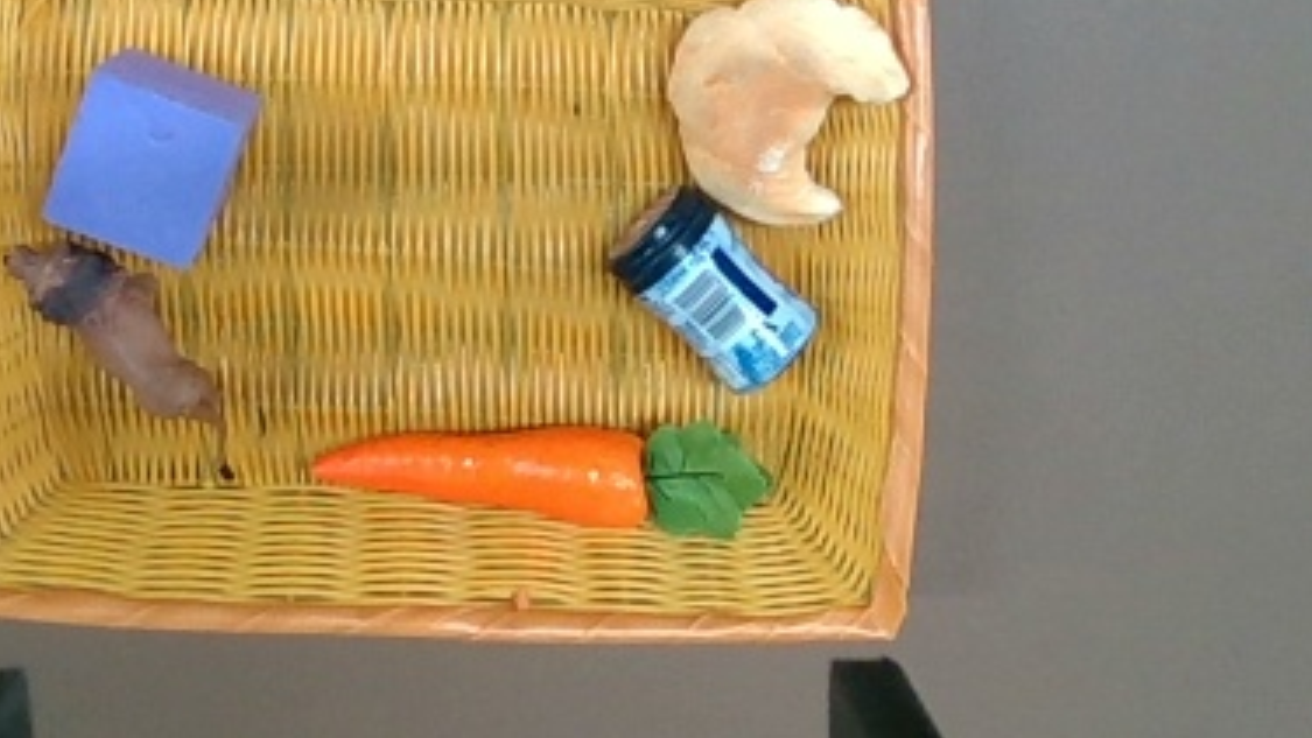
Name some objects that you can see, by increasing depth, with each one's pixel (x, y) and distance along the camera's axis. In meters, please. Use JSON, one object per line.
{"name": "blue block", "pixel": [148, 162], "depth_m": 0.510}
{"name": "brown toy mouse", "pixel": [117, 313], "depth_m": 0.526}
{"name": "blue jar", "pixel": [680, 257], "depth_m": 0.536}
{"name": "orange toy carrot", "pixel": [593, 477], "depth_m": 0.562}

